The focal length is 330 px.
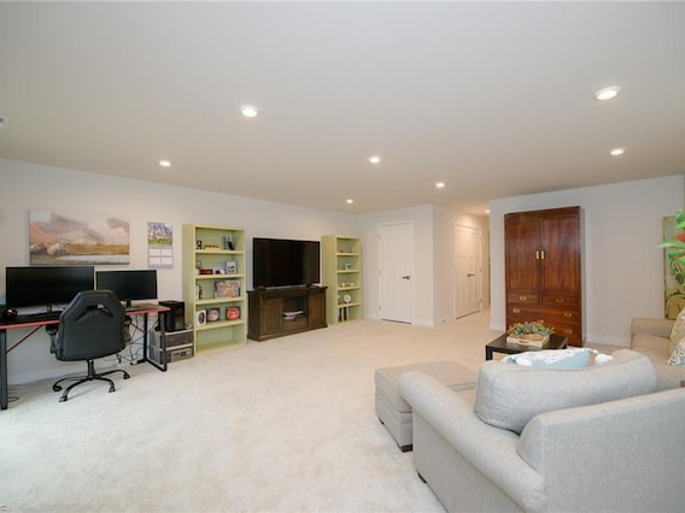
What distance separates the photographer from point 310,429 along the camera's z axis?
2.50m

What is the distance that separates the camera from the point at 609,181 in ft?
15.1

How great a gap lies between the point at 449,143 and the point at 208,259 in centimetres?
391

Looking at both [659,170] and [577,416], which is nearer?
[577,416]

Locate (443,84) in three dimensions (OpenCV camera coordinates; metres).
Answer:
(0.64, -1.09, 2.08)

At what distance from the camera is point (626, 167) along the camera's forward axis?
13.0ft

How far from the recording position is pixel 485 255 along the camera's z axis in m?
8.51

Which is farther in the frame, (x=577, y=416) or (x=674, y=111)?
(x=674, y=111)

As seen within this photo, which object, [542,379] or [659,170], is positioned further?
[659,170]

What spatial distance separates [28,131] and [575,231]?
6.18 meters

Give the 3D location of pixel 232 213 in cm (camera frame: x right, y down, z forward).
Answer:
(-182, -71, 548)

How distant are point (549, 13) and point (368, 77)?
941 millimetres

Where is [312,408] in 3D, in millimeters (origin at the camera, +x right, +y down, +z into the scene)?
(-252, 1311, 2840)

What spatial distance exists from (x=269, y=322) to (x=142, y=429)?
9.38 ft

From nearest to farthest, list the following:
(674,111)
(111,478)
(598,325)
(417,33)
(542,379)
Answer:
(542,379)
(417,33)
(111,478)
(674,111)
(598,325)

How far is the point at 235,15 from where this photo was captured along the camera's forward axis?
1514 mm

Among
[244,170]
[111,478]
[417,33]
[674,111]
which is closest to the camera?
[417,33]

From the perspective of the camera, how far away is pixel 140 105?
238cm

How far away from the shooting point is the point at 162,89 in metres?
2.16

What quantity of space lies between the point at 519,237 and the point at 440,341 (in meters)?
2.01

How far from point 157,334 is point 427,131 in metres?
3.93

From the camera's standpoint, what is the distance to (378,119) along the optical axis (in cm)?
258

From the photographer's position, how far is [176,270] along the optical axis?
15.9 ft
